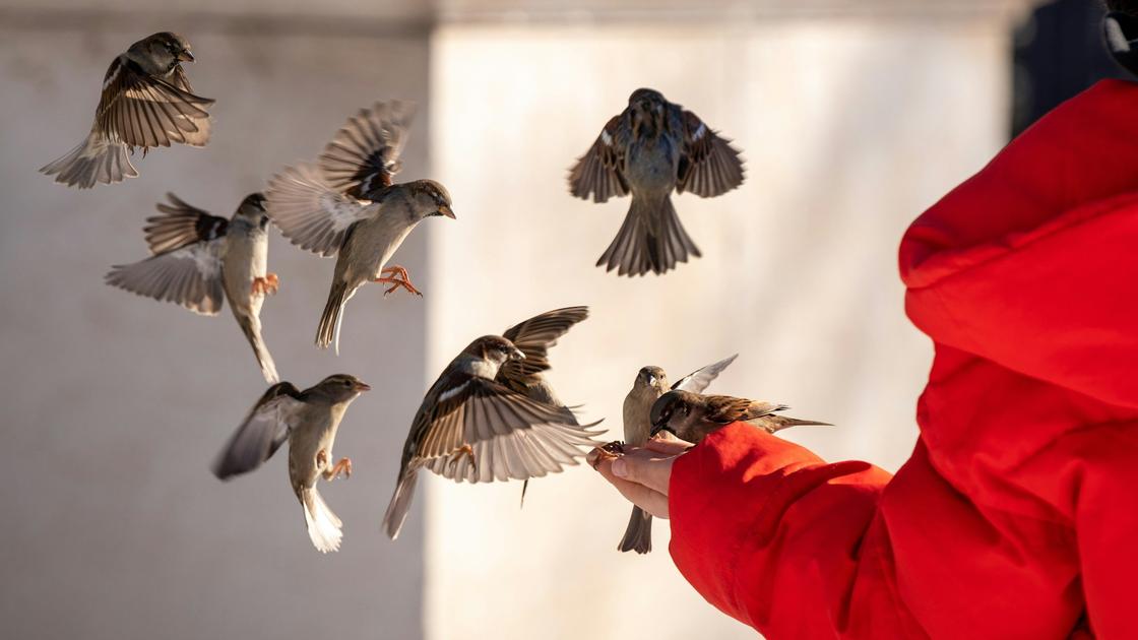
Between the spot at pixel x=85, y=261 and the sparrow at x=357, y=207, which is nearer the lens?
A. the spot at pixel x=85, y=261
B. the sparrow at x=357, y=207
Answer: B.
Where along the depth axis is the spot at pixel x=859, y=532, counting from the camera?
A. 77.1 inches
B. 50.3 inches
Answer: B.
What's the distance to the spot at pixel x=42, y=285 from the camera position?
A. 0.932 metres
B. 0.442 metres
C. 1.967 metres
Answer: C.
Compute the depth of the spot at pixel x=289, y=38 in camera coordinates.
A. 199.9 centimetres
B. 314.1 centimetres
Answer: A.
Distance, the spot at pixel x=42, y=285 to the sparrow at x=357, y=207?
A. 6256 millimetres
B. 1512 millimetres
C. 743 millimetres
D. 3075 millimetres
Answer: C.
